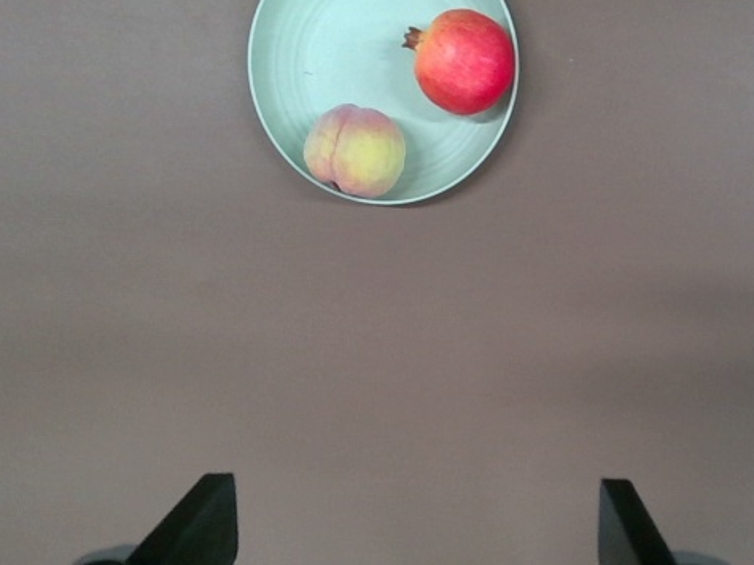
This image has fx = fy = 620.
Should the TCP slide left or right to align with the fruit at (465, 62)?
To bring the tool in line with the fruit at (465, 62), nudge it right.

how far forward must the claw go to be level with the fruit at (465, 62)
Counting only the direction the gripper points, the fruit at (465, 62) is ahead of the jaw tips by 32.2 centimeters.

